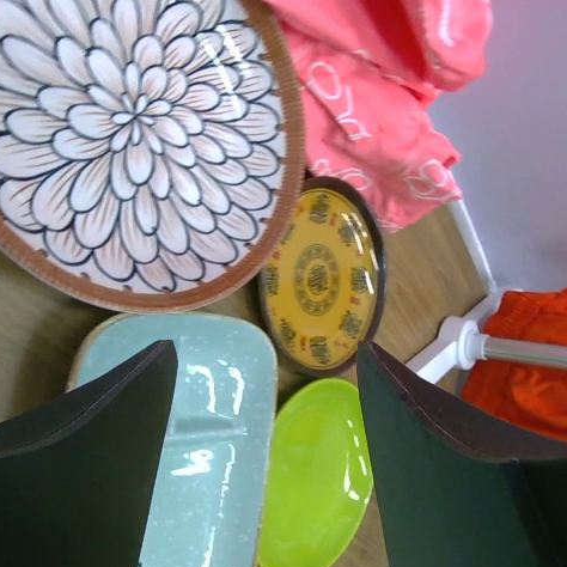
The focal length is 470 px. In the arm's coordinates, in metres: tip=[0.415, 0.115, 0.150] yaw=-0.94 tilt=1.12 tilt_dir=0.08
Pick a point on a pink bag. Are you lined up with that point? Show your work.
Pink bag: pixel (375, 62)
Going straight down, the gripper lands at: (107, 333)
Gap right in the picture: about 0.156 m
Gap up in the picture: about 0.167 m
Picture right, in the arm's axes = (cos(yaw), sin(yaw)) = (cos(-0.94), sin(-0.94)) = (0.590, -0.808)
Picture up, in the arm's axes = (-sin(yaw), cos(yaw)) = (0.808, 0.590)
Move = gap right * picture right + gap up * picture up = 0.156 * (0.590, -0.808) + 0.167 * (0.808, 0.590) = (0.227, -0.028) m
New position = tip + move = (0.415, 0.115) + (0.227, -0.028) = (0.642, 0.087) m
Distance to move = sqrt(0.227^2 + (-0.028)^2) = 0.229 m
Lined up (within 0.02 m)? 0.229 >= 0.02, so no
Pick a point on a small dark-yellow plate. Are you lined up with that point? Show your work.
Small dark-yellow plate: pixel (322, 281)
Going straight down, the gripper lands at: (107, 333)
Gap right in the picture: about 0.187 m
Gap up in the picture: about 0.028 m
Picture right, in the arm's axes = (cos(yaw), sin(yaw)) = (cos(-0.94), sin(-0.94)) = (0.590, -0.808)
Picture up, in the arm's axes = (-sin(yaw), cos(yaw)) = (0.808, 0.590)
Move = gap right * picture right + gap up * picture up = 0.187 * (0.590, -0.808) + 0.028 * (0.808, 0.590) = (0.133, -0.135) m
New position = tip + move = (0.415, 0.115) + (0.133, -0.135) = (0.548, -0.020) m
Distance to move = sqrt(0.133^2 + (-0.135)^2) = 0.190 m
Lined up (within 0.02 m)? 0.190 >= 0.02, so no
